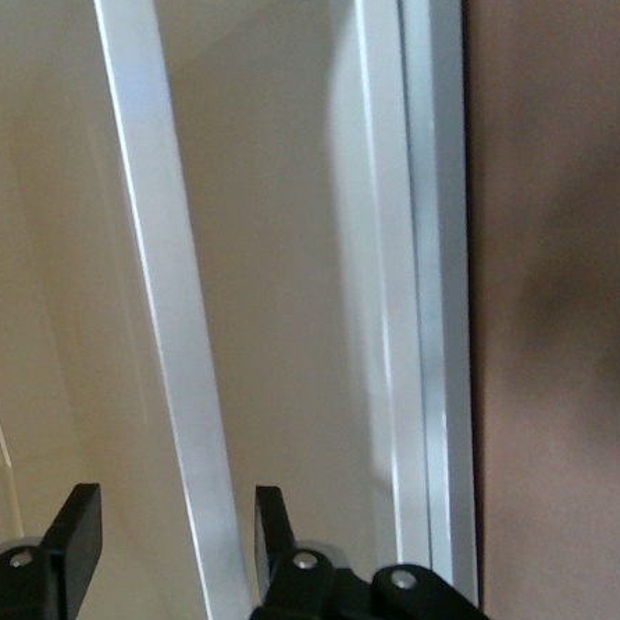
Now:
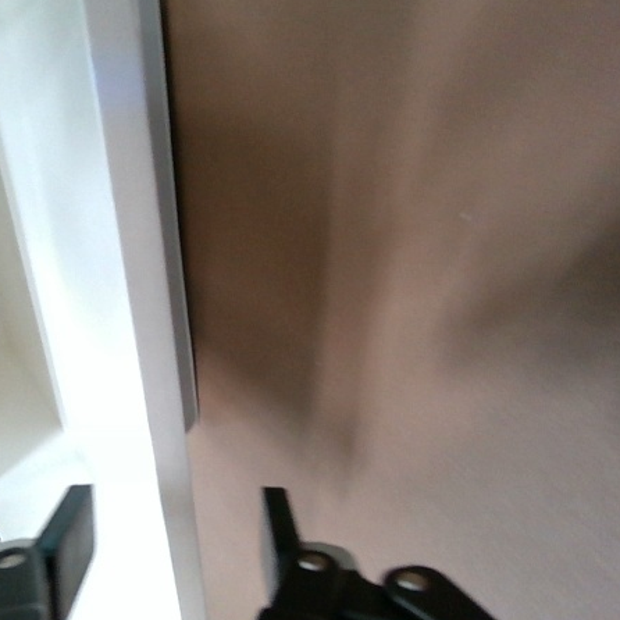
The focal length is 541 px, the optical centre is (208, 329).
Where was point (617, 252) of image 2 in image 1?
out of view
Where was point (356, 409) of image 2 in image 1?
out of view
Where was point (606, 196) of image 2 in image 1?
out of view
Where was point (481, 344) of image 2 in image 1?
out of view
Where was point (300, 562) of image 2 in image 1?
on the gripper
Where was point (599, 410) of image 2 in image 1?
out of view
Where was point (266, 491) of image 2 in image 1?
on the gripper
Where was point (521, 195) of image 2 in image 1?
out of view
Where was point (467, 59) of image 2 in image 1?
out of view
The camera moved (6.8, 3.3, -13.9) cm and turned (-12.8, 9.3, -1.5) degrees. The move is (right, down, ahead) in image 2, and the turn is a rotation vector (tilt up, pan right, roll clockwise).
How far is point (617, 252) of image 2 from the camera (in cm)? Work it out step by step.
In image 1: out of view, so can't triangulate
Estimated depth ≈ 12.2 cm
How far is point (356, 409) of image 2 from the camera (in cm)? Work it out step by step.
In image 1: out of view, so can't triangulate
Estimated depth ≈ 21.9 cm
